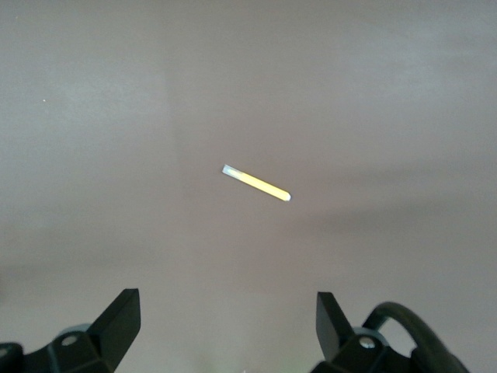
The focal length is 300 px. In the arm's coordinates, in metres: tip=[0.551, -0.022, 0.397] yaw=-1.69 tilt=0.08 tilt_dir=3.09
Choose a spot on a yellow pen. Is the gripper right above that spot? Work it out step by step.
Yellow pen: pixel (256, 183)
Spot straight below the gripper: (241, 179)
Gap right in the image ≈ 0.028 m
Gap up in the image ≈ -0.009 m
Image right, in the arm's axes = (cos(yaw), sin(yaw)) = (cos(-1.69), sin(-1.69)) = (-0.119, -0.993)
Image up, in the arm's axes = (-sin(yaw), cos(yaw)) = (0.993, -0.119)
Move = gap right × image right + gap up × image up = 0.028 × (-0.119, -0.993) + (-0.009) × (0.993, -0.119) = (-0.012, -0.027) m
Target = tip + move = (0.551, -0.022) + (-0.012, -0.027) = (0.539, -0.049) m
Length of the move = √((-0.012)² + (-0.027)²) = 0.030 m
Lined up (within 0.02 m)? 0.030 ≥ 0.02, so no
